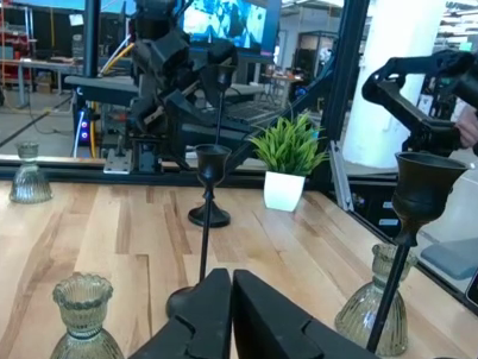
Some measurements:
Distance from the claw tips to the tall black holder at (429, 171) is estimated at 0.134 m.
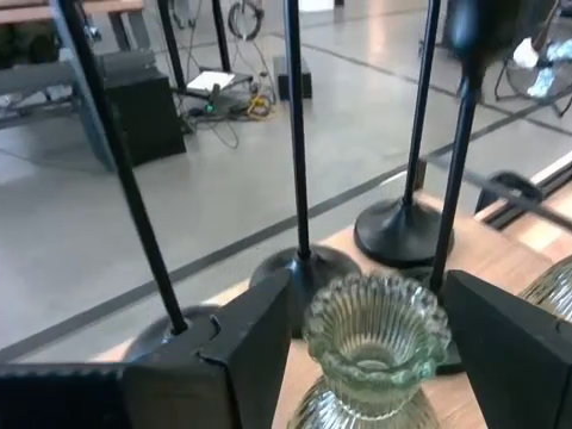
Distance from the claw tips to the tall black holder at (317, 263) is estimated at 0.103 m.
